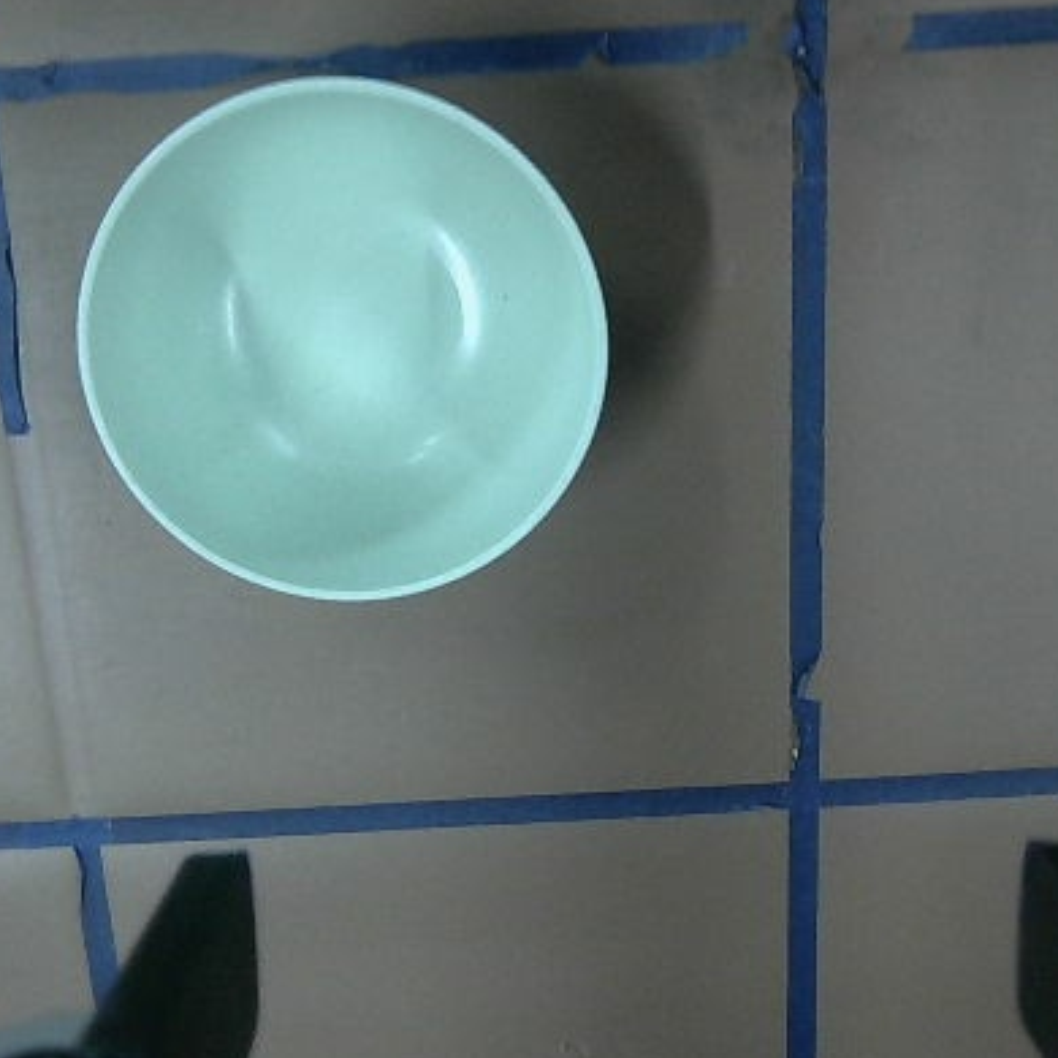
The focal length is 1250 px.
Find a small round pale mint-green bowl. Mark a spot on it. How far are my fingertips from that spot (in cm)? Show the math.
Where the fingertips would meet: at (633, 886), depth ≈ 16.0 cm
Small round pale mint-green bowl: at (343, 302), depth ≈ 36.5 cm
Ahead = object depth − fingertip depth = 36.5 − 16.0 = 20.5 cm
Right of the fingertips ≈ -7.0 cm
Down from the fingertips ≈ -9.3 cm
Total distance = √(ahead² + right² + down²) = √(20.5² + (-7.0)² + (-9.3)²) = 23.6 cm
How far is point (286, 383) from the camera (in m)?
0.369
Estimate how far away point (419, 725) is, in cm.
40.5
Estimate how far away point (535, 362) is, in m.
0.351
